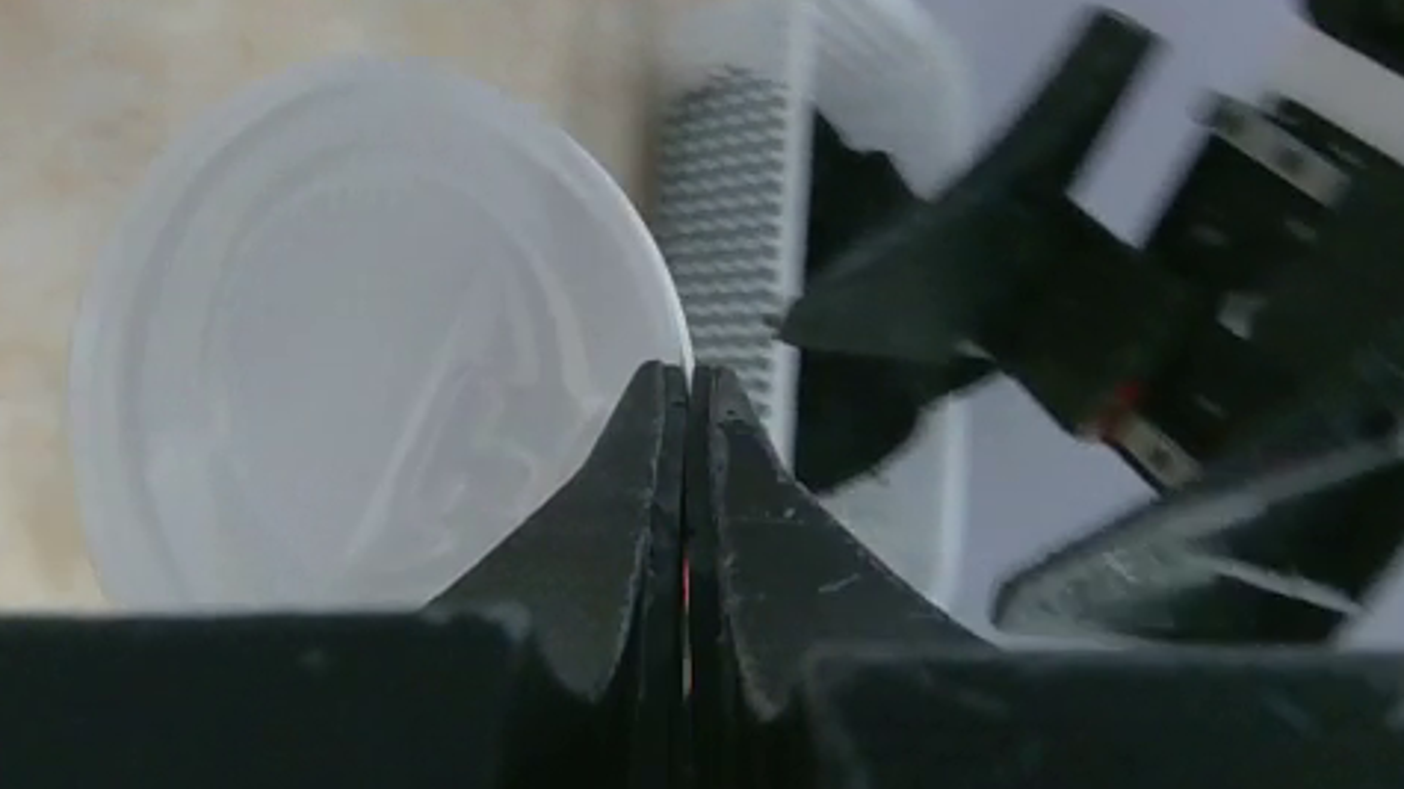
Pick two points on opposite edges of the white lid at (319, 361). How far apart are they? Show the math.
Physical size ≈ 7.8 cm
Endpoints: (100, 576), (557, 130)
Size in the image = √((557 - 100)² + (576 - 130)²) = 639 px
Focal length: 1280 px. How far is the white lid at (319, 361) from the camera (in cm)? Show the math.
Depth = focal length · physical size / size in the image = 1280 · 7.8 / 639 = 15.6 cm
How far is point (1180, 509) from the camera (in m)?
0.248
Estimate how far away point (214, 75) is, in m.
0.438
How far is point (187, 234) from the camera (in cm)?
15.8
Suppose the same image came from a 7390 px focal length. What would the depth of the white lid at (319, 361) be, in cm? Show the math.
Depth = focal length · physical size / size in the image = 7390 · 7.8 / 639 = 90.2 cm
